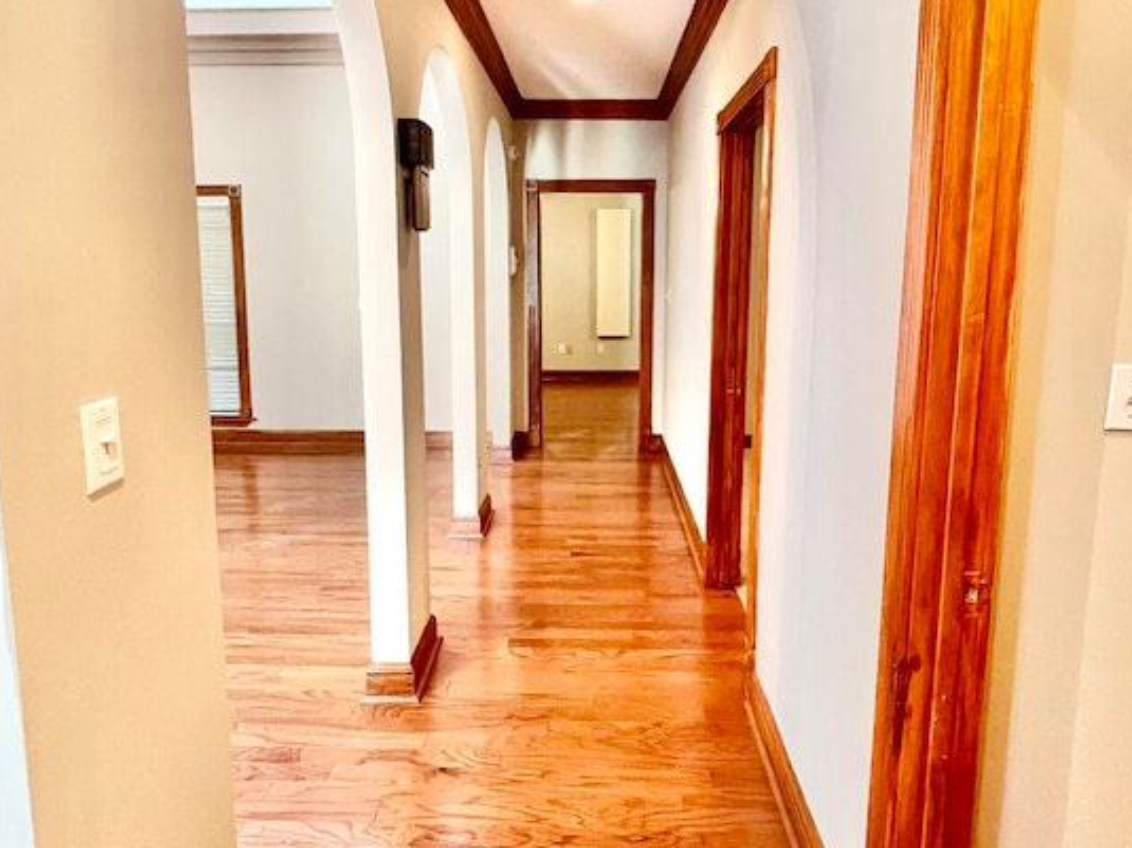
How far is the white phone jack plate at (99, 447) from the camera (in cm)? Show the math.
Opposite edges: (97, 400), (105, 493)
Physical size ≈ 11.5 cm
Size in the image = √((105 - 97)² + (493 - 400)²) = 93 px
Focal length ≈ 780 px
Depth = focal length × physical size / size in the image = 780 × 11.5 / 93 = 96.5 cm
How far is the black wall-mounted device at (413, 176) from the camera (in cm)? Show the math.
Opposite edges: (415, 118), (415, 233)
Physical size ≈ 36.6 cm
Size in the image = 233 - 118 = 115 px
Depth = focal length × physical size / size in the image = 780 × 36.6 / 115 = 248.2 cm
